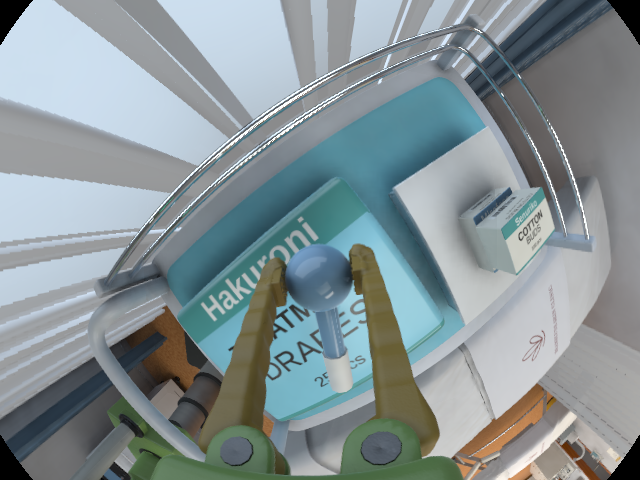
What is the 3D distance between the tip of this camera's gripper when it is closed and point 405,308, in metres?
0.141

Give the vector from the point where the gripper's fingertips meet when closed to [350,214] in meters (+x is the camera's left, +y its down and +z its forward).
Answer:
(-0.034, -0.048, 0.067)

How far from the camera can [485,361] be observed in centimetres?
51.8

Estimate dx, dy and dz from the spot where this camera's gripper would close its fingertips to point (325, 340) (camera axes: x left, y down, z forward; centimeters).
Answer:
(-0.5, 5.8, -0.7)

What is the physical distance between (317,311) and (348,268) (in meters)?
0.037

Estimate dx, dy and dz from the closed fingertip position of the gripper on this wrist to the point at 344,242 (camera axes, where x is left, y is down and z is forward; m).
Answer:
(-0.027, -0.018, 0.070)

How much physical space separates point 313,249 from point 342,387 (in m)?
0.131

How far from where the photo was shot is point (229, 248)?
0.309 meters

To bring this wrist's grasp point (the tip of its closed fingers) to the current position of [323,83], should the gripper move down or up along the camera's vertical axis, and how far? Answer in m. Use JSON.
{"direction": "up", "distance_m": 0.163}

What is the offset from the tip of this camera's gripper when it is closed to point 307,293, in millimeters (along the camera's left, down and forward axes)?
(7, 12, -34)

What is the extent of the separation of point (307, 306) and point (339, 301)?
21 millimetres

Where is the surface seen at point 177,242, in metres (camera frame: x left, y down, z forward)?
(0.231, 0.004, 0.315)

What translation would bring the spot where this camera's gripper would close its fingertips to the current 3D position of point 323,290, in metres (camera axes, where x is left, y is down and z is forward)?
(-0.003, 0.010, -0.036)

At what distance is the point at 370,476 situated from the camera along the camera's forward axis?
21mm

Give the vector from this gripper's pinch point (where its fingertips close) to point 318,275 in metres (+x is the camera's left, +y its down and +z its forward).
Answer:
(0.000, 0.001, -0.036)

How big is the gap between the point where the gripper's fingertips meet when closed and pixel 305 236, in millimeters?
77

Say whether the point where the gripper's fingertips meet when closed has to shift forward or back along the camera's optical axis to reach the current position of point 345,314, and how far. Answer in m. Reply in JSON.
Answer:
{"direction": "forward", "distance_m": 0.078}

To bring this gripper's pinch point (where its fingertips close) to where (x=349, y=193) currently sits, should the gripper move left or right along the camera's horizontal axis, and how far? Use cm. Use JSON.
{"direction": "right", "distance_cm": 3.3}

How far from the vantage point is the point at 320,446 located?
0.481 metres

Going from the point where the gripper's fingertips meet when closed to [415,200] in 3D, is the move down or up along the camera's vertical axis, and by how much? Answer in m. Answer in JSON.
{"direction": "up", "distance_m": 0.065}
